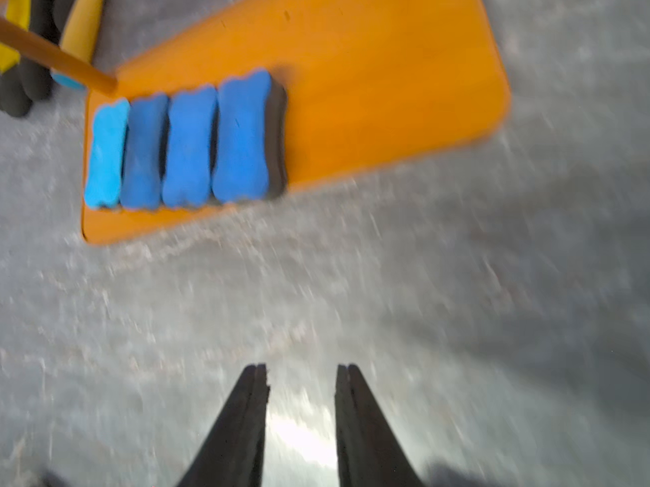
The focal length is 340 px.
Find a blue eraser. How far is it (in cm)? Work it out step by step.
Pixel: (102, 188)
Edges: (100, 207), (113, 104)
Size in the image = sqrt((113 - 100)^2 + (207 - 104)^2) = 104 px
Real size: about 6.9 cm
Depth = focal length * real size / size in the image = 340 * 6.9 / 104 = 22.6 cm
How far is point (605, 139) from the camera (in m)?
0.14
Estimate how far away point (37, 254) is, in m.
0.29
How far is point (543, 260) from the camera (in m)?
0.14
